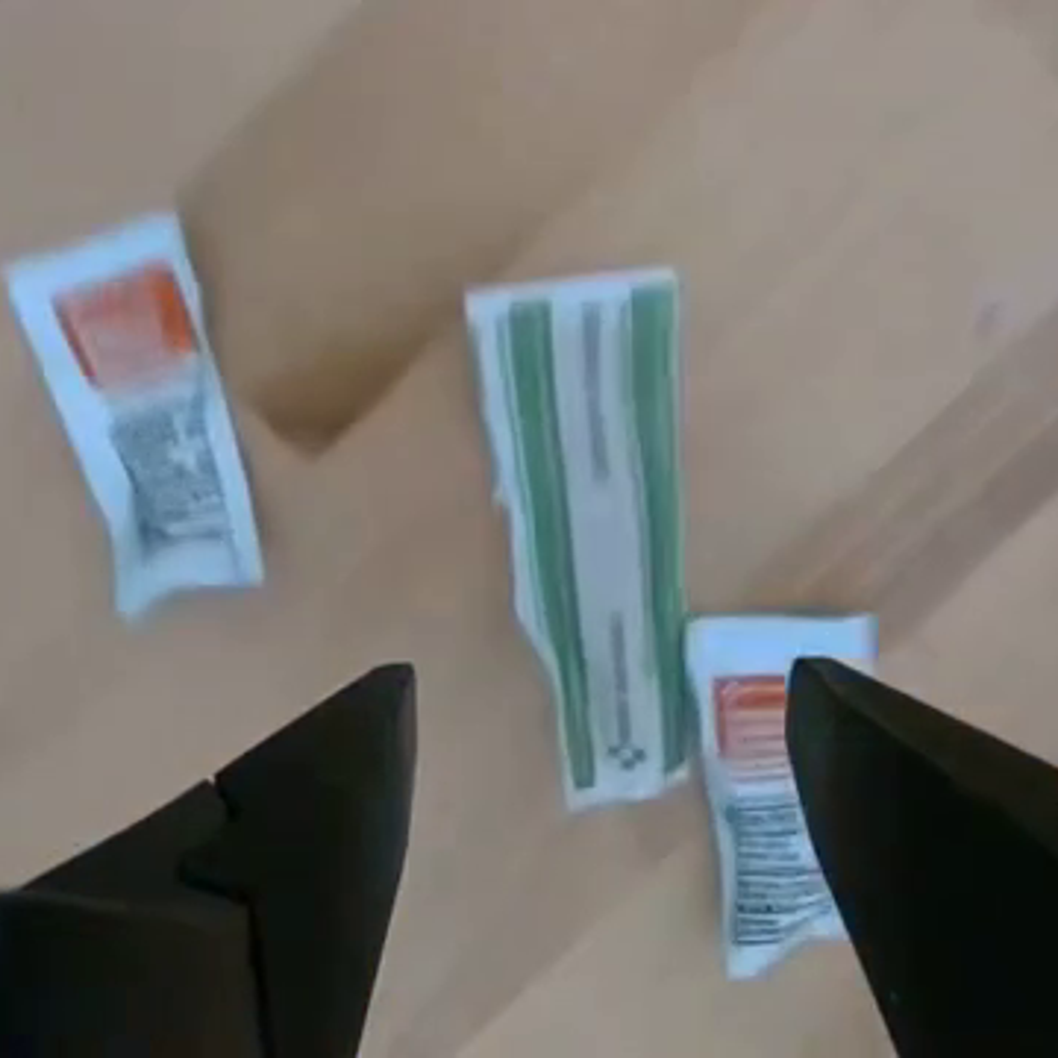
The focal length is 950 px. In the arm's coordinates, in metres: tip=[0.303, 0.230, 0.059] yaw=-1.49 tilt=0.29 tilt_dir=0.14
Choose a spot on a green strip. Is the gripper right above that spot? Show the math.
Green strip: pixel (589, 527)
Going straight down, the gripper lands at: (573, 619)
Error right in the picture ≈ 0.002 m
Error up in the picture ≈ 0.016 m
Picture right, in the arm's axes = (cos(yaw), sin(yaw)) = (cos(-1.49), sin(-1.49)) = (0.081, -0.997)
Picture up, in the arm's axes = (-sin(yaw), cos(yaw)) = (0.997, 0.081)
Move = error right * picture right + error up * picture up = 0.002 * (0.081, -0.997) + 0.016 * (0.997, 0.081) = (0.016, -0.001) m
Goal = tip + move = (0.303, 0.230) + (0.016, -0.001) = (0.319, 0.229) m
Distance to move = sqrt(0.016^2 + (-0.001)^2) = 0.016 m
Lined up (within 0.02 m)? 0.016 < 0.02, so yes
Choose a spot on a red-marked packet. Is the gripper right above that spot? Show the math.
Red-marked packet: pixel (765, 771)
Going straight down, the gripper lands at: (573, 619)
Error right in the picture ≈ 0.035 m
Error up in the picture ≈ -0.027 m
Picture right, in the arm's axes = (cos(yaw), sin(yaw)) = (cos(-1.49), sin(-1.49)) = (0.081, -0.997)
Picture up, in the arm's axes = (-sin(yaw), cos(yaw)) = (0.997, 0.081)
Move = error right * picture right + error up * picture up = 0.035 * (0.081, -0.997) + (-0.027) * (0.997, 0.081) = (-0.024, -0.037) m
Goal = tip + move = (0.303, 0.230) + (-0.024, -0.037) = (0.279, 0.193) m
Distance to move = sqrt((-0.024)^2 + (-0.037)^2) = 0.044 m
Lined up (within 0.02 m)? 0.044 >= 0.02, so no
